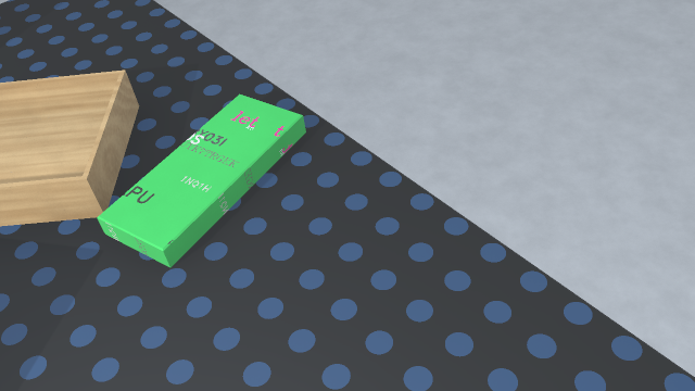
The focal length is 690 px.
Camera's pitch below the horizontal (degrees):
44 degrees
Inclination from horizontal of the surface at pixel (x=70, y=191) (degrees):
90 degrees
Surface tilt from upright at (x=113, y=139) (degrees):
0 degrees
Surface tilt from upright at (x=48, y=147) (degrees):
90 degrees
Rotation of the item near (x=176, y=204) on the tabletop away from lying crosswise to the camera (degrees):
57 degrees
